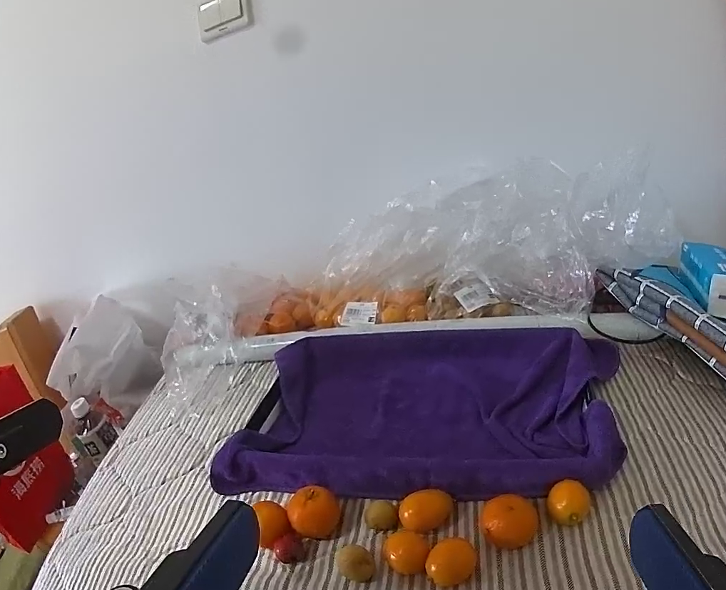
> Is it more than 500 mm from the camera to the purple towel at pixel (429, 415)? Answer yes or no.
no
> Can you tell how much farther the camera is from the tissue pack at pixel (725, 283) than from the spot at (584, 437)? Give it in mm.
61 mm farther.
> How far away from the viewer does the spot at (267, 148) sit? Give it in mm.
It's about 655 mm away.
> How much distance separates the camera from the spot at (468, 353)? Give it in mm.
The spot at (468, 353) sits about 485 mm away.
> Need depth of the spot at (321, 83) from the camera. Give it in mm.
Maybe 602 mm.
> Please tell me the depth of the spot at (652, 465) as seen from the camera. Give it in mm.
It's 290 mm away.
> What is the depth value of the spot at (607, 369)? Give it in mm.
Estimated at 406 mm.
